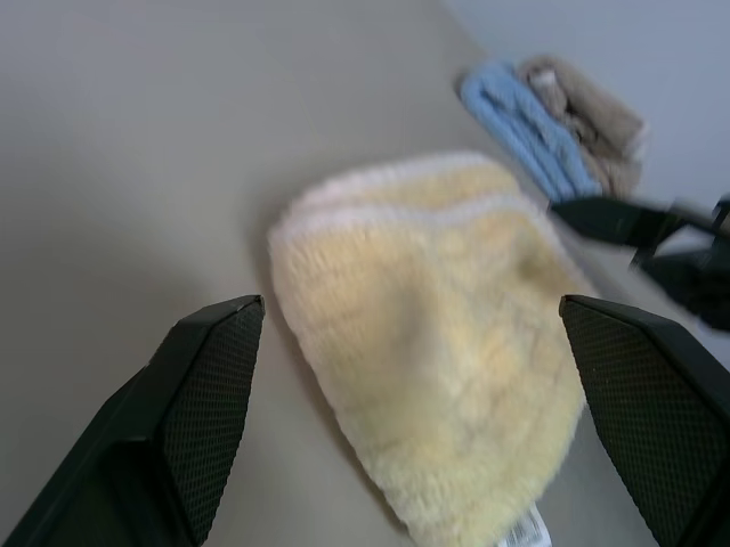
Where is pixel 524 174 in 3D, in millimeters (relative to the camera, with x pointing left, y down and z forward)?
(-149, -94, 421)

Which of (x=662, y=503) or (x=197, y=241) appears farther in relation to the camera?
(x=197, y=241)

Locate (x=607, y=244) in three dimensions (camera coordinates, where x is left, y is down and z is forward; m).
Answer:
(-0.123, -0.015, 0.226)

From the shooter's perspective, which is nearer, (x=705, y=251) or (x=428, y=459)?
(x=428, y=459)

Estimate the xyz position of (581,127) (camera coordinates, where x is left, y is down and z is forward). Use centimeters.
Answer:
(-21.2, -14.5, 43.6)

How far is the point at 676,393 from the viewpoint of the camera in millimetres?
65

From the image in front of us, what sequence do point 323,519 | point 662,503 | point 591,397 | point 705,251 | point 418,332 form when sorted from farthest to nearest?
1. point 705,251
2. point 418,332
3. point 323,519
4. point 591,397
5. point 662,503

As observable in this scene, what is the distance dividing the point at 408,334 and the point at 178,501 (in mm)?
101

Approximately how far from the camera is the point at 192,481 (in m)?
0.065

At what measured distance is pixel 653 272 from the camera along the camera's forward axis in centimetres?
20.7

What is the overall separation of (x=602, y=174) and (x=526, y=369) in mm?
329

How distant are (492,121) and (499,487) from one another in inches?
13.75

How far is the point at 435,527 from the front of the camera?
0.140m

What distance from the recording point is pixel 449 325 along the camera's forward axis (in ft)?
0.529

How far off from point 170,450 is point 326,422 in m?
0.079

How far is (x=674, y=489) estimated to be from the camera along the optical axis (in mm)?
65

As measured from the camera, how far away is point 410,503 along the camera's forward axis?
133 millimetres

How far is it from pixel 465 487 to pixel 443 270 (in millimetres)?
75

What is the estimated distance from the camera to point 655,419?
0.069m

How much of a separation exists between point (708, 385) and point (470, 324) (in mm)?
110

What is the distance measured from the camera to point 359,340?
5.71 inches

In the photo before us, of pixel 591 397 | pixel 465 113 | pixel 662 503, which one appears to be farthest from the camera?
pixel 465 113
